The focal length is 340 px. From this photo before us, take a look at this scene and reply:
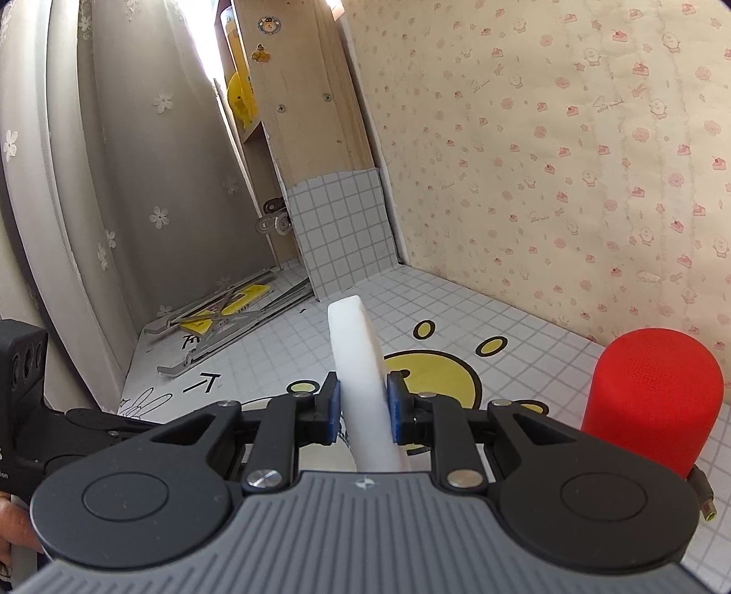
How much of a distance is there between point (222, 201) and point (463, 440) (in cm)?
59.1

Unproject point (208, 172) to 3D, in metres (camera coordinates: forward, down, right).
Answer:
(0.516, -0.217, -0.273)

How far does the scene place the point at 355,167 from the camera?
435 mm

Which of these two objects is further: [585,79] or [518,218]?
[518,218]

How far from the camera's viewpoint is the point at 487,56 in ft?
0.69

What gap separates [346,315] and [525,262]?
0.722ft

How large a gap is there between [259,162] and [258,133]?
10.0 centimetres

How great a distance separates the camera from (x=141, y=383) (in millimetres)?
375

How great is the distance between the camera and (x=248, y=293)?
0.54m

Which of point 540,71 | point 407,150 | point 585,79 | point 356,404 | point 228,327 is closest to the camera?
point 356,404

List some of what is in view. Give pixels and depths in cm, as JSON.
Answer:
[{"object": "white sponge block", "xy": [360, 365], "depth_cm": 13.4}, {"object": "red cylinder speaker", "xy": [648, 397], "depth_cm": 10.5}]

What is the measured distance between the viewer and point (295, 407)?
0.09 metres

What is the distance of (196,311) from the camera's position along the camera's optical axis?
529 mm

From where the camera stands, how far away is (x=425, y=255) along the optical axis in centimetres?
45.4

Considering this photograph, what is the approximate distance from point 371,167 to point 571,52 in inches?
12.67

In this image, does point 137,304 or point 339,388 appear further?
point 137,304

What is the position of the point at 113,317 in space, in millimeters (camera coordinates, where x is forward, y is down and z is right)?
(401, 29, -372)

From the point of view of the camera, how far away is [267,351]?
379mm
